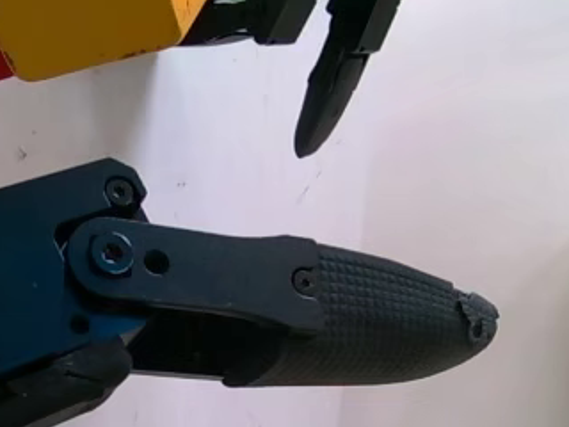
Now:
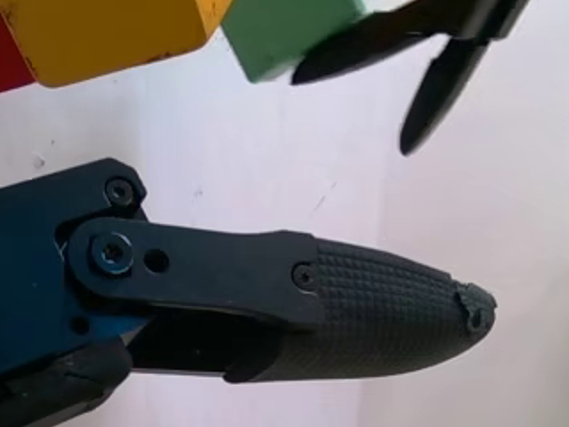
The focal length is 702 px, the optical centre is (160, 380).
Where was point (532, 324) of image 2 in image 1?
[514, 316]
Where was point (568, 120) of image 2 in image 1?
[552, 112]
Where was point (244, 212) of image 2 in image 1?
[227, 203]
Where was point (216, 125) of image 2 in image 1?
[199, 116]
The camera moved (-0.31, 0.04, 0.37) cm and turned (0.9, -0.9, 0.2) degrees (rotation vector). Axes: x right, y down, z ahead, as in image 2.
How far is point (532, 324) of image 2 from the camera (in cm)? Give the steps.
Match in image 1: (514, 316)
Lens distortion: small
With the camera's turn undone = (514, 316) rotated by (-0.9, 0.9, -0.2) degrees = (527, 325)
Disparity in x = 527 - 532 = -5 px, too small to triangulate
Depth ≈ 71.8 cm
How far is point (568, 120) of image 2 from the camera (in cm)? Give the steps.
Match in image 1: (552, 112)
Lens distortion: small
With the camera's turn undone = (552, 112) rotated by (-0.9, 0.9, -0.2) degrees = (563, 121)
Disparity in x = 563 - 568 = -5 px, too small to triangulate
Depth ≈ 77.2 cm
